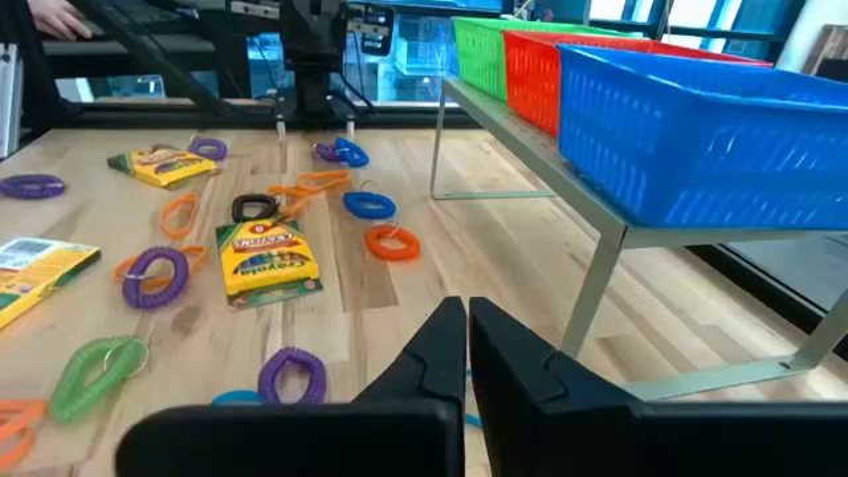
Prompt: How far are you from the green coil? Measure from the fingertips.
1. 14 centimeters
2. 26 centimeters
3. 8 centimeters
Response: 2. 26 centimeters

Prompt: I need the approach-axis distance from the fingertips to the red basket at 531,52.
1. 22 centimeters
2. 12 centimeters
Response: 1. 22 centimeters

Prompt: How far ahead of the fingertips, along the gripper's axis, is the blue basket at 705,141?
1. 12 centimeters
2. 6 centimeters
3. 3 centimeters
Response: 2. 6 centimeters

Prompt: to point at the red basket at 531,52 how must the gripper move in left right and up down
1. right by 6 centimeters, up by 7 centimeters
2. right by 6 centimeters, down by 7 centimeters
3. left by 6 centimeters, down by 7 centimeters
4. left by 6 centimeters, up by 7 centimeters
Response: 1. right by 6 centimeters, up by 7 centimeters

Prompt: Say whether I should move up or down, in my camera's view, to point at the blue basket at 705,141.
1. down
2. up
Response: 2. up

